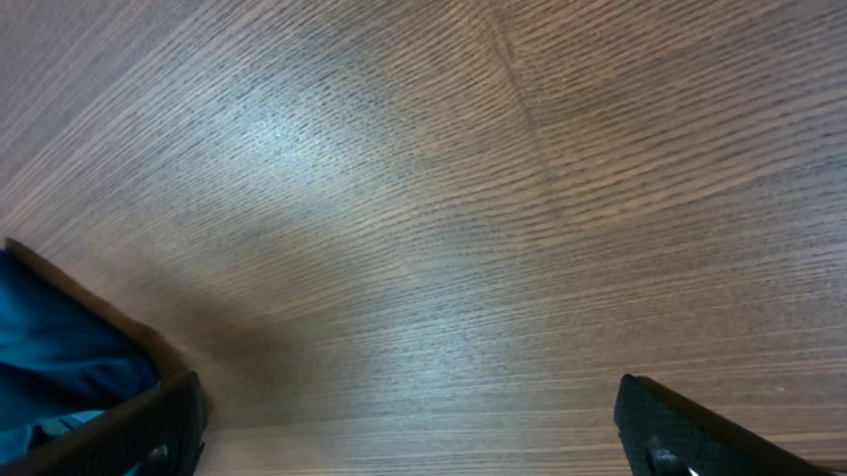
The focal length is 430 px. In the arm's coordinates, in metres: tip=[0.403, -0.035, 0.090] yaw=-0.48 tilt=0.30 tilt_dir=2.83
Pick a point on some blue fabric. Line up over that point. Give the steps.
Blue fabric: pixel (74, 369)
Spot straight below the gripper: (490, 214)
Error right in the picture ≈ -0.275 m
Error up in the picture ≈ -0.143 m
Picture right, in the arm's axes = (cos(yaw), sin(yaw)) = (cos(-0.48), sin(-0.48)) = (0.887, -0.462)
Picture up, in the arm's axes = (-sin(yaw), cos(yaw)) = (0.462, 0.887)
Move = error right × picture right + error up × picture up = -0.275 × (0.887, -0.462) + (-0.143) × (0.462, 0.887) = (-0.310, 0.000) m
Target = tip + move = (0.403, -0.035) + (-0.310, 0.000) = (0.093, -0.035) m
Distance to move = √((-0.310)² + 0.000²) = 0.310 m
Lined up before moving (within 0.02 m)? 0.310 ≥ 0.02, so no
